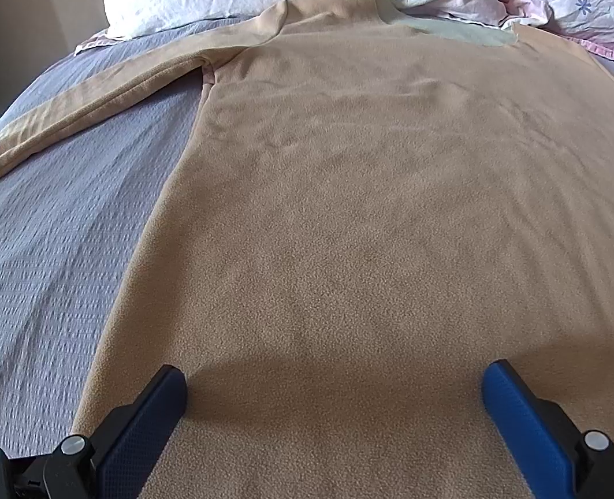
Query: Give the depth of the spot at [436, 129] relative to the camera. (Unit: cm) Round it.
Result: approx. 19 cm
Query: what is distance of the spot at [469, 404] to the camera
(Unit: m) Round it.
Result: approx. 0.10 m
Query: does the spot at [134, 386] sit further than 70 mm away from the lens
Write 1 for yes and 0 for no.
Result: 1
